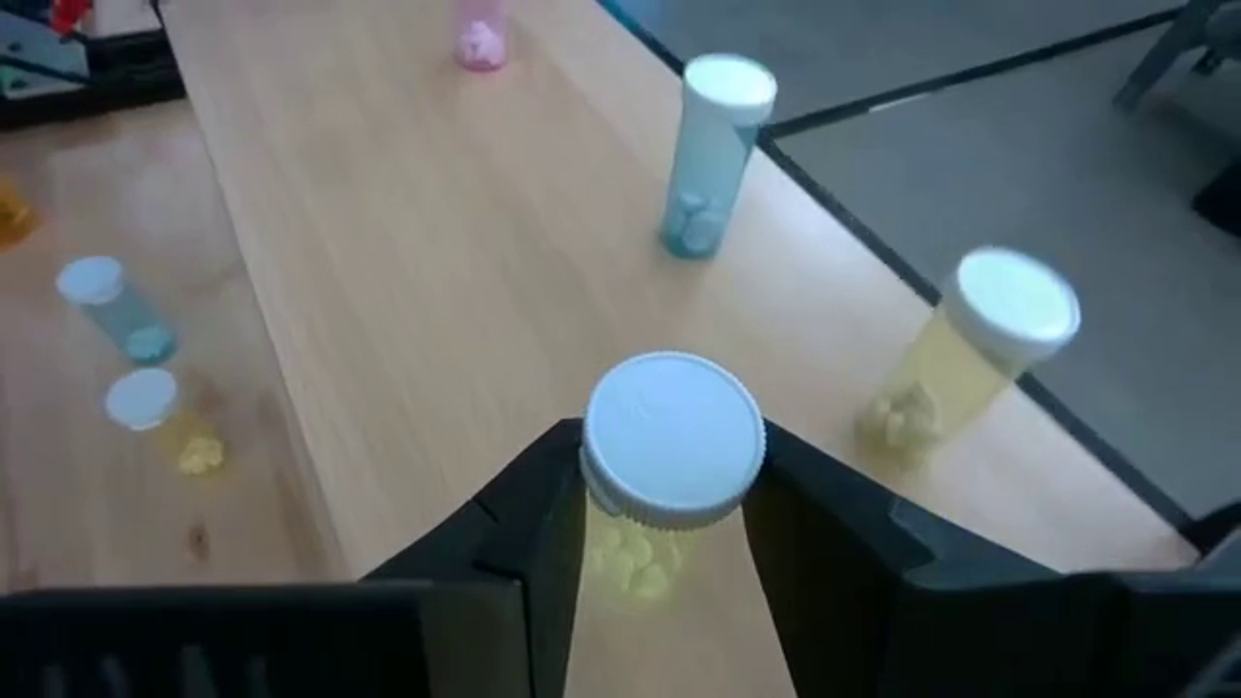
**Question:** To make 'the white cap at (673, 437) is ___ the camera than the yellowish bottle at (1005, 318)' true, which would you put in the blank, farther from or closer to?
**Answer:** Closer to

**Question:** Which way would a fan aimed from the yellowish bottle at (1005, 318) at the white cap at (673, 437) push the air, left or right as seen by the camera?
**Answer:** Left

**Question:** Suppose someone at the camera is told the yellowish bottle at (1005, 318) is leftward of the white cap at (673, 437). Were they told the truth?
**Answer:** No

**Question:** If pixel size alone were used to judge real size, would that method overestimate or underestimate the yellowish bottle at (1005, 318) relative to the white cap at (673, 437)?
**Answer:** Underestimate

